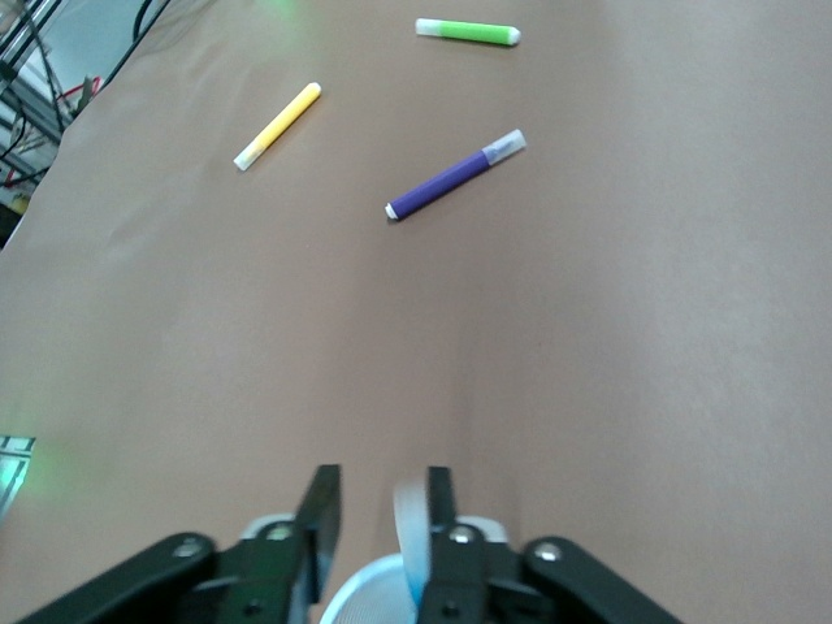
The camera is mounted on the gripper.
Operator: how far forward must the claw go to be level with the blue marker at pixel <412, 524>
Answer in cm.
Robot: About 13.4 centimetres along the axis.
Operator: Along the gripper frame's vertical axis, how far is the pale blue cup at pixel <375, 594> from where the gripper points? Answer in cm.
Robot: The gripper's vertical error to the pale blue cup at pixel <375, 594>, expressed in its own frame, is 7.7 centimetres down.
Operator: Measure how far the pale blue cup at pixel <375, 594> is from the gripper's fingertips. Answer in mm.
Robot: Around 98 millimetres to the pale blue cup at pixel <375, 594>.
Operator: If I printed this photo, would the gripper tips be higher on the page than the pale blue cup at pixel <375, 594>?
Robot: Yes.
